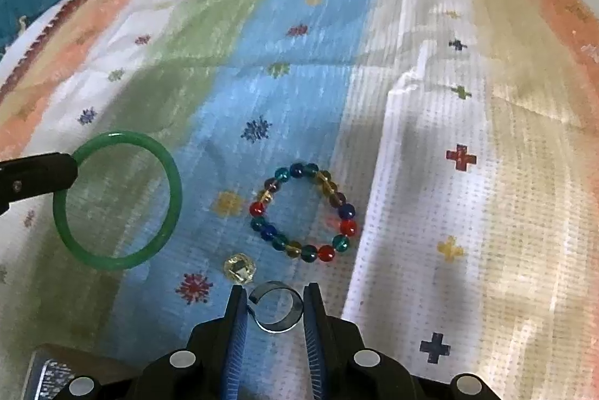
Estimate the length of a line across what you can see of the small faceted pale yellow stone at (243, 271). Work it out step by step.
Real span ≈ 2.1 cm
Edge pixels: (227, 258), (253, 279)
Span in pixels = √((253 − 227)² + (279 − 258)²) = 33 px
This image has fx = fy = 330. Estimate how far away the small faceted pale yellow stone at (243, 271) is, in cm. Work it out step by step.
Distance = focal length × real span / span in pixels = 330 × 2.1 / 33 = 21.0 cm
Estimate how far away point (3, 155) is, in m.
0.30
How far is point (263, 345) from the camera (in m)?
0.17
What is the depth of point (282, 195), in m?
0.21
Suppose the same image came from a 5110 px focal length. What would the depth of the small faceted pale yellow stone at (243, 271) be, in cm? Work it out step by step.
Distance = focal length × real span / span in pixels = 5110 × 2.1 / 33 = 325.2 cm
